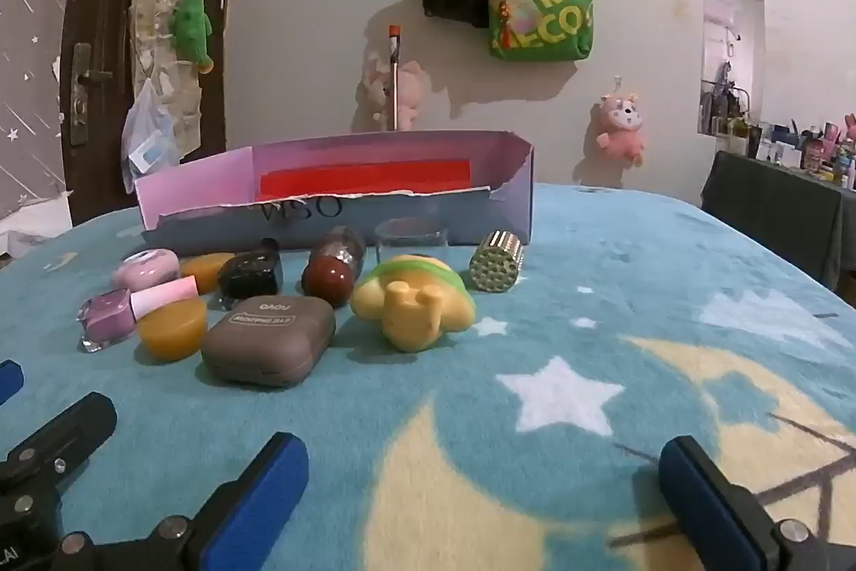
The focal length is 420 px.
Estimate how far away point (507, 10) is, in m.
0.983
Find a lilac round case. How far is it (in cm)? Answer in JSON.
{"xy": [150, 268], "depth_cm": 20.3}
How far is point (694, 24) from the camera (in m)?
1.110
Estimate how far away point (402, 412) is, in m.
0.133
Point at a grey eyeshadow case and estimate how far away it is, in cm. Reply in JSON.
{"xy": [269, 340], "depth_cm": 13.7}
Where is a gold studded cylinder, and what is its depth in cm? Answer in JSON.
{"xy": [499, 256], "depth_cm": 21.0}
